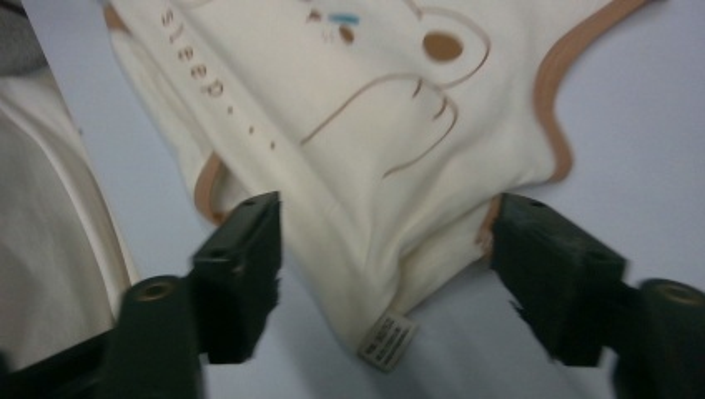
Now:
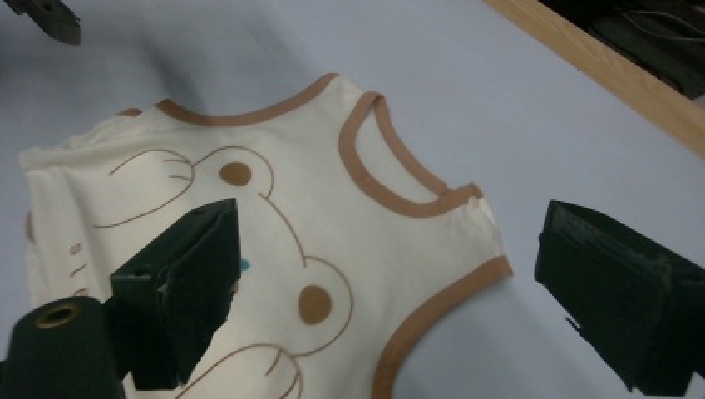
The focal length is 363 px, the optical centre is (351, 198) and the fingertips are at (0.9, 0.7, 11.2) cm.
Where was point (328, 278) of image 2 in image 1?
[450, 25]
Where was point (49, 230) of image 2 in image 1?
[133, 6]
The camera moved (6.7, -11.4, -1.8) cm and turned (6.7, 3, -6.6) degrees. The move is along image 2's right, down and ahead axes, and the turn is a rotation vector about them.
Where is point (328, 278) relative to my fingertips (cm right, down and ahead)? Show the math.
In image 1: (450, 25)
Lens distortion: small
With the camera's turn undone = (450, 25) rotated by (-6.7, -3, 6.6) degrees = (442, 87)
Parallax in y = 87 - 278 = -191 px
Pixels from centre = 87 - 198 = -111 px
Depth = (focal length * move down - pixels from centre * move ahead) / parallax = (363 * (-11.4) - (-111) * (-1.8)) / (-191) = (-4138.2 - 199.8) / (-191) = -4338 / (-191) = 22.7 cm
Right of the camera = (x - centre x) * depth / focal length = (328 - 351) * 22.7 / 363 = -1.4 cm
Down from the camera = (y - centre y) * depth / focal length = (278 - 198) * 22.7 / 363 = 5.0 cm
Offset = (right, down, depth) - fingertips = (-1.4, 5.0, 22.7) - (0.9, 0.7, 11.2) = (-2.3, 4.3, 11.5) cm
Would closing now pinch that exact spot? no
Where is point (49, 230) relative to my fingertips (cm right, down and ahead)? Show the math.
In image 1: (133, 6)
Lens distortion: small
With the camera's turn undone = (133, 6) rotated by (-6.7, -3, 6.6) degrees = (141, 29)
Parallax in y = 29 - 230 = -201 px
Pixels from centre = 29 - 198 = -169 px
Depth = (focal length * move down - pixels from centre * move ahead) / parallax = (363 * (-11.4) - (-169) * (-1.8)) / (-201) = (-4138.2 - 304.2) / (-201) = -4442.4 / (-201) = 22.1 cm
Right of the camera ≈ -18.7 cm
Down from the camera ≈ 1.9 cm
Offset = (right, down, depth) - fingertips = (-18.7, 1.9, 22.1) - (0.9, 0.7, 11.2) = (-19.6, 1.2, 10.9) cm
Would closing now pinch that exact spot? no
